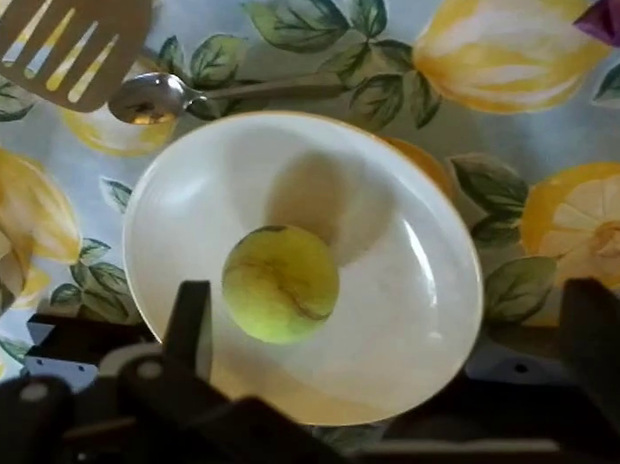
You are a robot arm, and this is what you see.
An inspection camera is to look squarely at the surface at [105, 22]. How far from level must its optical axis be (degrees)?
71°

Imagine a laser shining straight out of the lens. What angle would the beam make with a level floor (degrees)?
58°

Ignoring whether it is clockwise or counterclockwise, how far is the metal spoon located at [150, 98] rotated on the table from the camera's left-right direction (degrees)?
0°

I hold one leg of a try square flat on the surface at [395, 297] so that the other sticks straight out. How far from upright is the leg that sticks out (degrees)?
17°

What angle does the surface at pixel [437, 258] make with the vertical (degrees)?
51°

